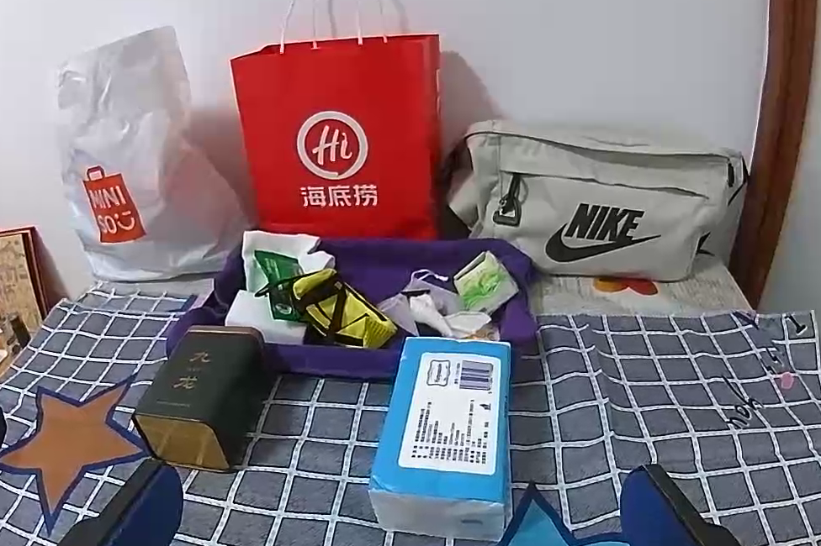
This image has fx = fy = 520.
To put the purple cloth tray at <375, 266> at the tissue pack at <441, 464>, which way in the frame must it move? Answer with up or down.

Down

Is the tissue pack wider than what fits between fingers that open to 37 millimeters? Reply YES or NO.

YES

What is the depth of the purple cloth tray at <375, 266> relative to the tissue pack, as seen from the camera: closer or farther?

Farther

